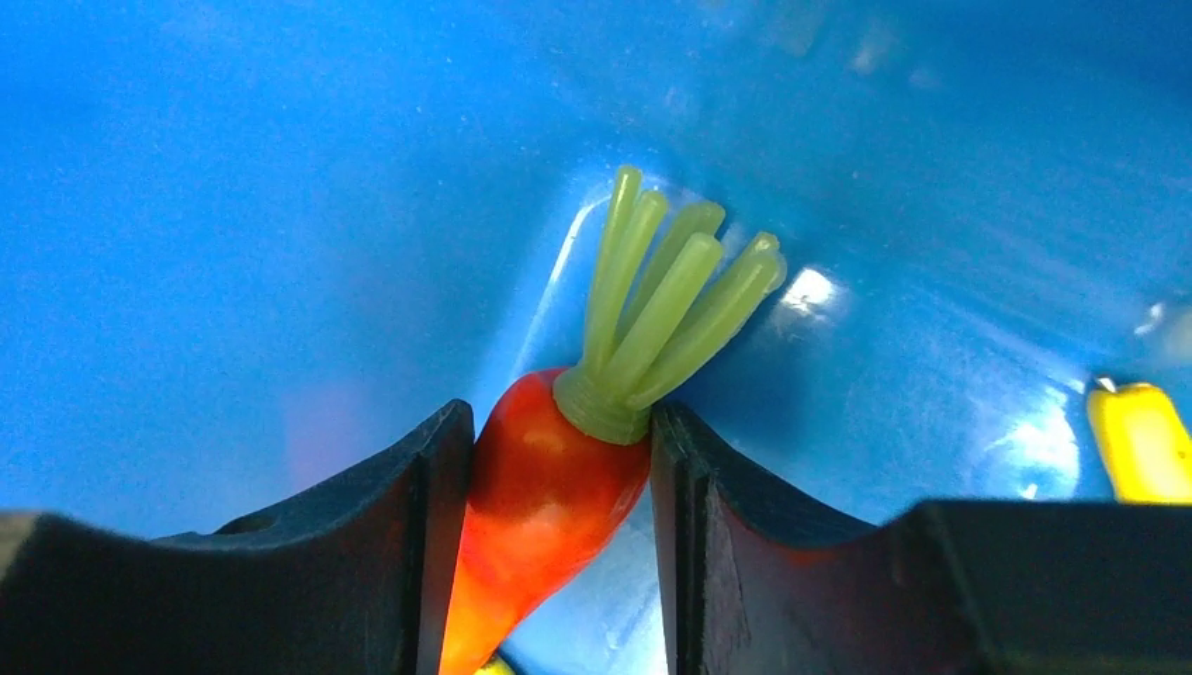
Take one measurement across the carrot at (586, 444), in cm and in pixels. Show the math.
Actual size ≈ 3.8 cm
Edges: (500, 398), (646, 476)
Size in pixels = √((646 − 500)² + (476 − 398)²) = 166 px
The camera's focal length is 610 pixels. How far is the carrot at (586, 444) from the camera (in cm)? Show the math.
Distance = focal length × actual size / size in pixels = 610 × 3.8 / 166 = 14.0 cm
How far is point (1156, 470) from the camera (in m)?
0.10
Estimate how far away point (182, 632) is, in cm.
4.6
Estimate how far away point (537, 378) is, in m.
0.14
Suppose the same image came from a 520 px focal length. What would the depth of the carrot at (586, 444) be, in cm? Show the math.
Distance = focal length × actual size / size in pixels = 520 × 3.8 / 166 = 11.9 cm
